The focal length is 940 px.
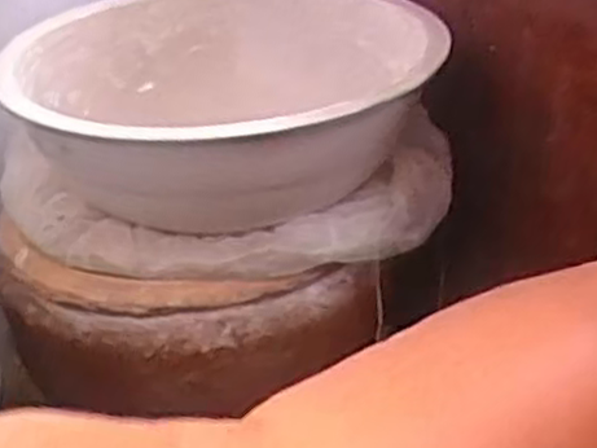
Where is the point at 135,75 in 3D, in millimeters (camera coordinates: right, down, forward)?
(-146, -133, 830)

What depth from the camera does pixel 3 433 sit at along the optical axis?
0.647ft

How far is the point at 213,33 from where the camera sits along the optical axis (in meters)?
0.85

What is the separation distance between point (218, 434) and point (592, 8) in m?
0.57

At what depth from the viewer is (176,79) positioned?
0.84 meters

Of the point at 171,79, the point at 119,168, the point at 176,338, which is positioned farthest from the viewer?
the point at 171,79

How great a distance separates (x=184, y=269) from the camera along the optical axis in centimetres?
67.1

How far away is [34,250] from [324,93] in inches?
11.26

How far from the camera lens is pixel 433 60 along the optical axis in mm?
687

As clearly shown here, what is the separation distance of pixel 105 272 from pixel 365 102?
0.22m

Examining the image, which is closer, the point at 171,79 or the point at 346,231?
the point at 346,231

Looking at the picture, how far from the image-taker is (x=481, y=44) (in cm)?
78.0

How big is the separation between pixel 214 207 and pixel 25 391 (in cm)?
31.2

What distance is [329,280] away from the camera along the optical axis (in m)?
0.70

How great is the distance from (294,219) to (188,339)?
11.6cm

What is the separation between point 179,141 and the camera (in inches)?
22.82

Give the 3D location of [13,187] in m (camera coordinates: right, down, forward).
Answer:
(-0.235, -0.031, 0.757)

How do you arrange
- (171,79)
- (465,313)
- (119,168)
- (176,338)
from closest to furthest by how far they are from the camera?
(465,313)
(119,168)
(176,338)
(171,79)

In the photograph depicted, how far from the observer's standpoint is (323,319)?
0.72 meters

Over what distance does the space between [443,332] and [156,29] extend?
587mm

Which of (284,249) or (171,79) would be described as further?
(171,79)

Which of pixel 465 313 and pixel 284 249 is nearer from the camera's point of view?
pixel 465 313

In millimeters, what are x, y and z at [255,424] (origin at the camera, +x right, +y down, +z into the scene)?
(-11, 49, 232)
